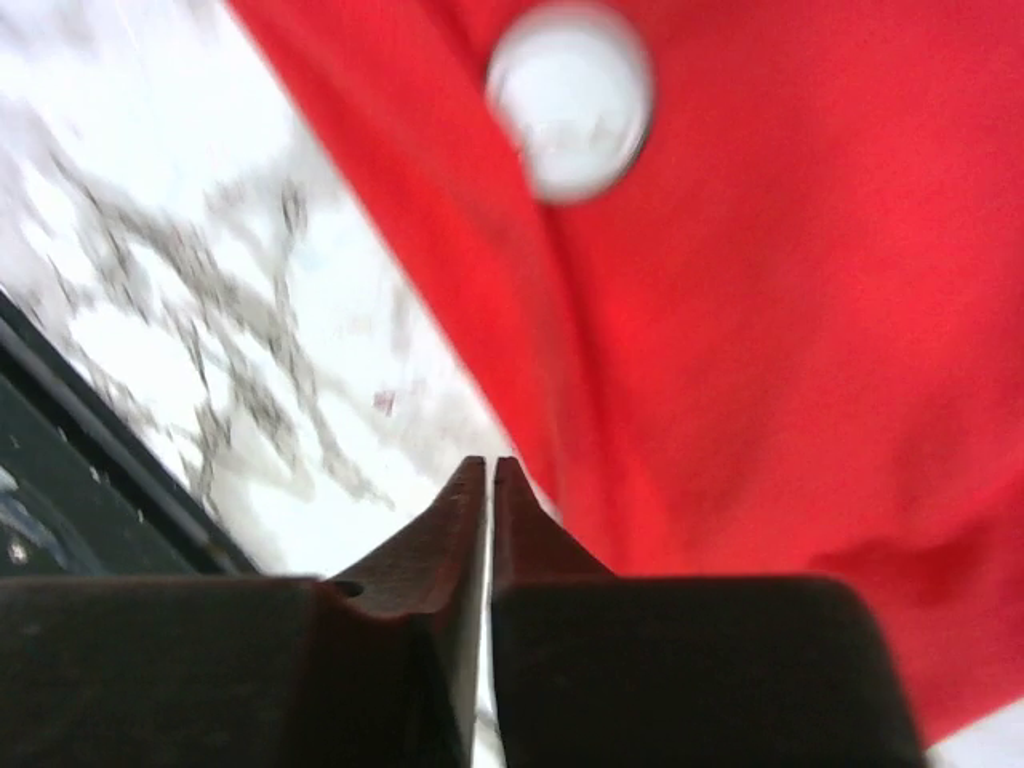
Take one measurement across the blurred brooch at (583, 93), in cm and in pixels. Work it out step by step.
Actual size ≈ 3.7 cm
Opposite edges: (508, 132), (647, 61)
Size in the image = √((647 − 508)² + (132 − 61)²) = 156 px
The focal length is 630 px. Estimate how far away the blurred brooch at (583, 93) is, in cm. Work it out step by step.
Depth = focal length × actual size ÷ size in the image = 630 × 3.7 ÷ 156 = 14.9 cm
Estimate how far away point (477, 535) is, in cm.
10.0
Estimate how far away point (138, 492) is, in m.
0.270
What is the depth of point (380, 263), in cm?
19.1
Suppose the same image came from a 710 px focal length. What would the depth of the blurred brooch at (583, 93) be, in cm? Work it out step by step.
Depth = focal length × actual size ÷ size in the image = 710 × 3.7 ÷ 156 = 16.8 cm
